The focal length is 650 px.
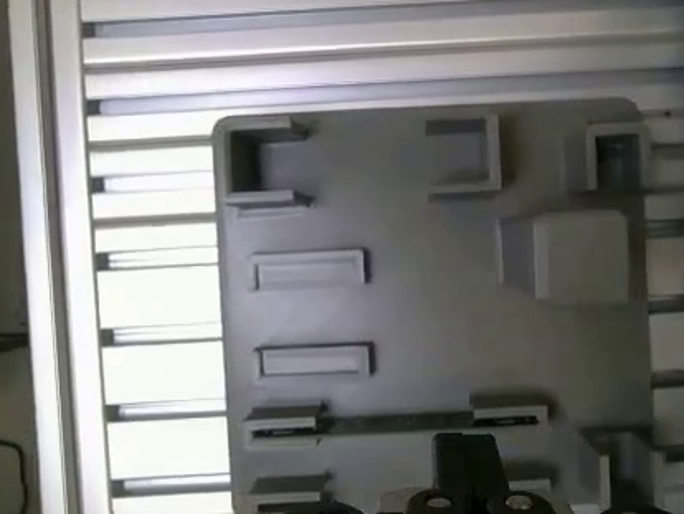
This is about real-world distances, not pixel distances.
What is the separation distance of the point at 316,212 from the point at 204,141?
0.071 m

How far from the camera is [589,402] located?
0.320 metres

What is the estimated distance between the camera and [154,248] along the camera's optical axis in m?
0.351

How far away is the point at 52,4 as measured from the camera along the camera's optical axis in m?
0.354

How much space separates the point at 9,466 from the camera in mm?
1261

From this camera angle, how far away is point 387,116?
0.328m

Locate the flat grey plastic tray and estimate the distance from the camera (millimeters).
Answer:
(441, 222), 324 millimeters

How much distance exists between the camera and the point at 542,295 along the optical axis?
0.188 metres

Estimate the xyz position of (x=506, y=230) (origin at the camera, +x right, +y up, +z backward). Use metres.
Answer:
(0.078, 0.013, -0.304)

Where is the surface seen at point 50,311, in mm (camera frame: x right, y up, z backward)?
(-150, -28, -355)

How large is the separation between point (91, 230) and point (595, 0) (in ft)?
0.944

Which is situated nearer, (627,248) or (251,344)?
(627,248)

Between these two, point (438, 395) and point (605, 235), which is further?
point (438, 395)

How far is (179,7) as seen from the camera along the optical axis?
0.348m

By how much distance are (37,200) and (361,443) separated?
0.209m

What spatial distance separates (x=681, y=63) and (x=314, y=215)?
20.5 cm

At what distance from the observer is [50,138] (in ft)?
1.179

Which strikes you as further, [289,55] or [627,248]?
[289,55]
